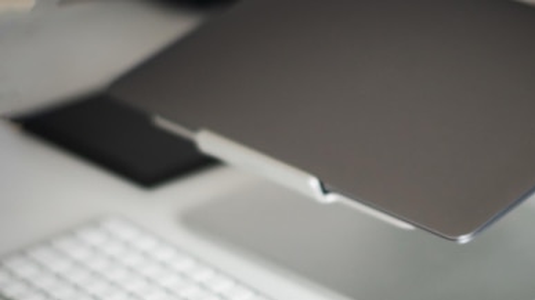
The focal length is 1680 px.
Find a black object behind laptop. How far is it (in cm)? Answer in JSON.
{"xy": [118, 140], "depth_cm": 117.6}
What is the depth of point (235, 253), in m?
1.050
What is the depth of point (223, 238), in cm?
106.4
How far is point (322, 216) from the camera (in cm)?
108.8
